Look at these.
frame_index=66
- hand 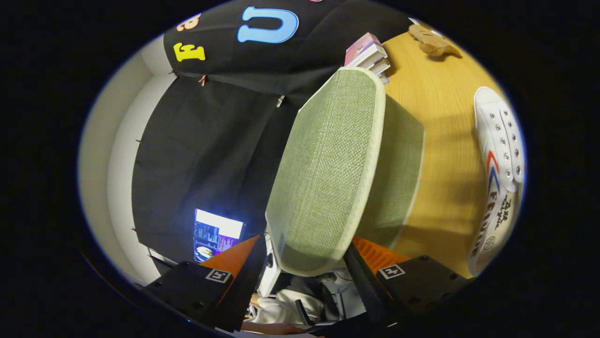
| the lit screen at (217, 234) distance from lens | 83.5 centimetres |
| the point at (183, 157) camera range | 81.6 centimetres |
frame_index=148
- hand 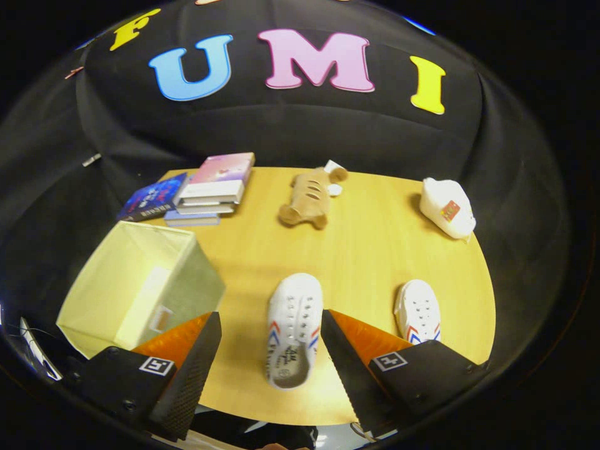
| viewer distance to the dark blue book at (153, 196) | 51.6 centimetres |
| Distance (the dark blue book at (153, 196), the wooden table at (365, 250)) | 62.4 centimetres |
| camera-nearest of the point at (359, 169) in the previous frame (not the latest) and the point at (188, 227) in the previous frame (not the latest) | The point at (359, 169) in the previous frame (not the latest) |
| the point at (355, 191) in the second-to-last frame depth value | 10.1 centimetres |
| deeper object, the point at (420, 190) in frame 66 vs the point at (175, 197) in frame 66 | The point at (175, 197) in frame 66 |
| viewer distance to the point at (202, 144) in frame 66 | 85.9 centimetres |
